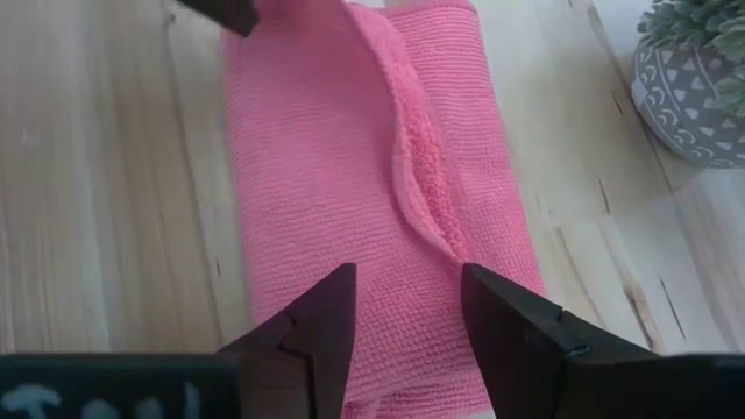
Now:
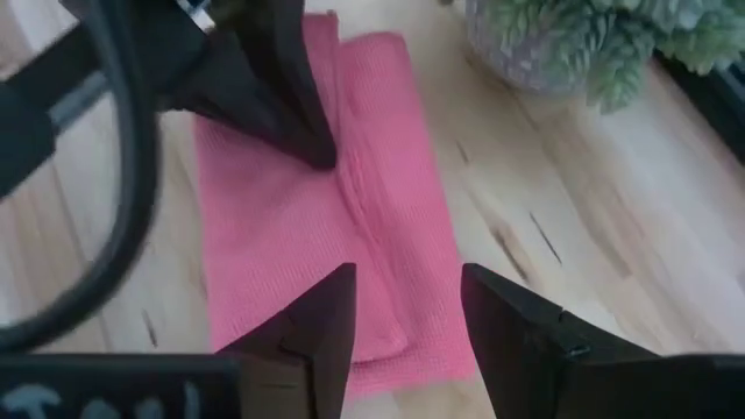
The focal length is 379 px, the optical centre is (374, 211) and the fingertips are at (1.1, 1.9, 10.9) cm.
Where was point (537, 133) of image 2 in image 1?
[672, 197]
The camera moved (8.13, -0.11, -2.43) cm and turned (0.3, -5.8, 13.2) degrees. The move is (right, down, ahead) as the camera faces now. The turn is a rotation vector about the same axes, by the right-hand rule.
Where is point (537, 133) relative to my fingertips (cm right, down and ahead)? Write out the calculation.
Same point in image 1: (672, 197)
Lens distortion: small
With the camera's turn undone = (672, 197) rotated by (-0.3, 5.8, -13.2) degrees = (727, 119)
Disparity in x = 727 - 537 = 190 px
Pixels from centre = 727 - 374 = 353 px
Depth = (focal length · move right - pixels from centre · move ahead) / disparity = (379 · 8.13 - 353 · (-2.43)) / 190 = (3081.27 - (-857.79)) / 190 = 3939.06 / 190 = 20.7 cm
Right of the camera = (x - centre x) · depth / focal length = (537 - 374) · 20.7 / 379 = 8.9 cm
Down from the camera = (y - centre y) · depth / focal length = (133 - 211) · 20.7 / 379 = -4.3 cm
From the fingertips = (right, down, depth) - fingertips = (8.9, -4.3, 20.7) - (1.1, 1.9, 10.9) = (7.8, -6.2, 9.8) cm
Between the fingers? no
